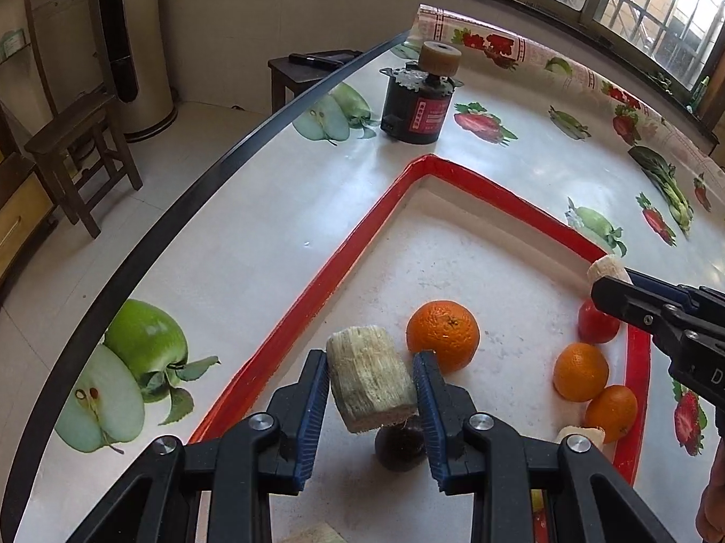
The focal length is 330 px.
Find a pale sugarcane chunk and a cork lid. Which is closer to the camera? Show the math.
Pale sugarcane chunk: pixel (373, 390), depth ≈ 10.4 cm
Cork lid: pixel (438, 58), depth ≈ 21.5 cm
Depths: 10.4 < 21.5
Answer: pale sugarcane chunk
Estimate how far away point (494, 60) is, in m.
0.407
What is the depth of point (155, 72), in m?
1.186
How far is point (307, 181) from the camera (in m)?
0.220
